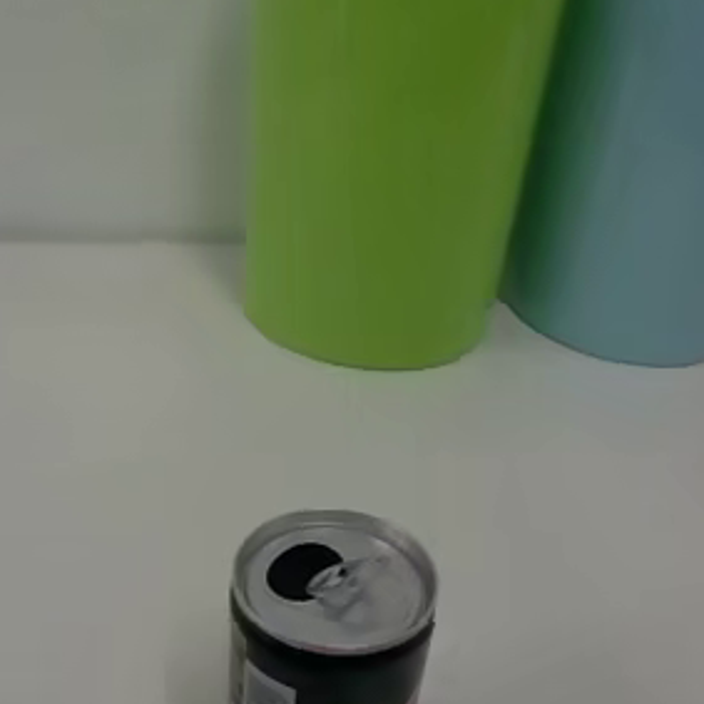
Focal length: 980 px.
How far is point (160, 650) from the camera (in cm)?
34.9
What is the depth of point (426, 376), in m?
0.544
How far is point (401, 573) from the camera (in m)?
0.255
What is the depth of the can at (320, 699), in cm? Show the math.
True size ≈ 4.8 cm
Opposite edges: (231, 697), (415, 703)
Size in pixels = √((415 - 231)² + (703 - 697)²) = 184 px
Depth = focal length · true size / size in pixels = 980 · 4.8 / 184 = 25.6 cm
